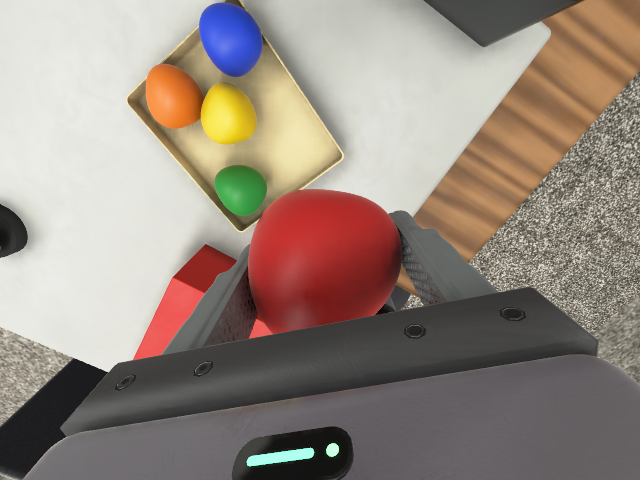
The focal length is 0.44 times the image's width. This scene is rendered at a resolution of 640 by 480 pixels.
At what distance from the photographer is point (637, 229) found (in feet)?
4.919

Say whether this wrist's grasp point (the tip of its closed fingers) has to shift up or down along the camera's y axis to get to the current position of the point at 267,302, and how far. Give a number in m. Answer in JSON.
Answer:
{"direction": "down", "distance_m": 0.023}

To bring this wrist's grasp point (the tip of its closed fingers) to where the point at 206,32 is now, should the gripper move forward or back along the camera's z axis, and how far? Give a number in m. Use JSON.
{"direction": "forward", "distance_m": 0.176}

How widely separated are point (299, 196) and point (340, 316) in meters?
0.056

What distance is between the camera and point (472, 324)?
0.208ft

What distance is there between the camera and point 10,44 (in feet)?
1.446

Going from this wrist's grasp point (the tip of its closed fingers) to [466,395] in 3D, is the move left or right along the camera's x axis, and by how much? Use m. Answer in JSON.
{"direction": "right", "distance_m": 0.019}

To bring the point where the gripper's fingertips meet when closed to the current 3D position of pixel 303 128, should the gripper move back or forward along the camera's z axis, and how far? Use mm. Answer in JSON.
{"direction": "forward", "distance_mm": 288}

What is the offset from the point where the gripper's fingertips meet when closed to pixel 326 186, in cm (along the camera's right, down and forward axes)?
(0.6, -9.5, 32.4)

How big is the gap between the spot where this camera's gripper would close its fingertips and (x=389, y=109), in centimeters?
36.2

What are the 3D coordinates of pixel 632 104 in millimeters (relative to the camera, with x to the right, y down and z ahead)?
(1363, -591, 1292)

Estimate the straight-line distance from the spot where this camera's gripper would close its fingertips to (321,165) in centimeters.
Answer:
33.4

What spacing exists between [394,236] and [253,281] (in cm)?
6.7

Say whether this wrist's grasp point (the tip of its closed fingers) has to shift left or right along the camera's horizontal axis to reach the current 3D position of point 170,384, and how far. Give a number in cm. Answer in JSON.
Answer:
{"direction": "left", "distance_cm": 4.0}

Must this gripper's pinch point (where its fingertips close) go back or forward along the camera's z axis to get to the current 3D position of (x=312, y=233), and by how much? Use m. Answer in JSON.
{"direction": "back", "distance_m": 0.069}

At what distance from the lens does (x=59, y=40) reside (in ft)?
1.436

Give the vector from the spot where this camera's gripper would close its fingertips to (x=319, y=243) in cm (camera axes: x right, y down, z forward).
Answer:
(-0.5, -0.2, -7.0)

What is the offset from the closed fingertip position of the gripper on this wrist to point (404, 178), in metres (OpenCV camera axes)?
(0.139, -0.107, 0.317)

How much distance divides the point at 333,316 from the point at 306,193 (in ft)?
0.186

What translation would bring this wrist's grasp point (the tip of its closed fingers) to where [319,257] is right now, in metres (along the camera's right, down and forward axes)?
(-0.005, 0.004, -0.071)
